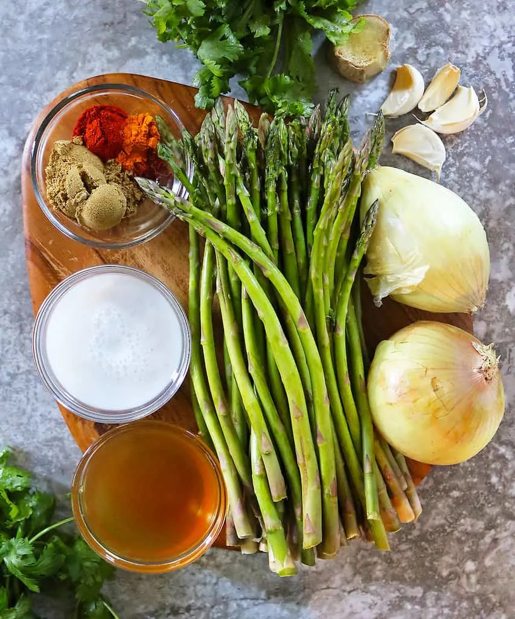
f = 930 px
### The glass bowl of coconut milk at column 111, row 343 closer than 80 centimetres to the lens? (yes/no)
Yes.

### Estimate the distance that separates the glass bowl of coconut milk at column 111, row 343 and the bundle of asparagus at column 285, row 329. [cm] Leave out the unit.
9.4

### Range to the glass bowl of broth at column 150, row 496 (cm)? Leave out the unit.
51.1

